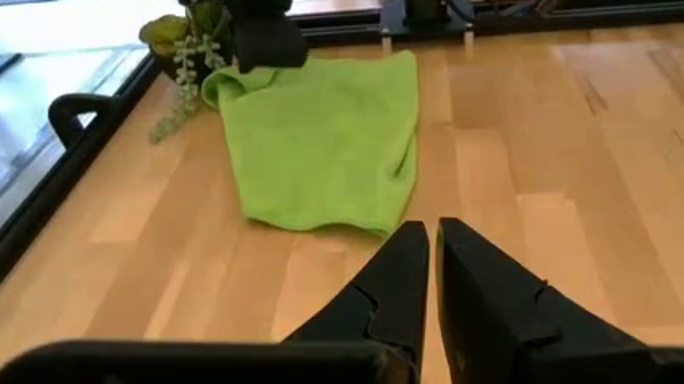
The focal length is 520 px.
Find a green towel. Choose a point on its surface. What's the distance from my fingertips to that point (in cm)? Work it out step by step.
Where the fingertips would meet: at (433, 245), depth: about 11.0 cm
Green towel: at (322, 117), depth: about 53.7 cm
Forward = object depth - fingertip depth = 53.7 - 11.0 = 42.7 cm
Right of the fingertips: about -7.5 cm
Down from the fingertips: about -5.8 cm
Straight-line distance = sqrt(forward^2 + right^2 + down^2) = sqrt(42.7^2 + (-7.5)^2 + (-5.8)^2) = 43.7 cm
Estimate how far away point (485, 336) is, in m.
0.076
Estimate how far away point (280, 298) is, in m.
0.376
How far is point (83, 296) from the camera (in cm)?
39.6
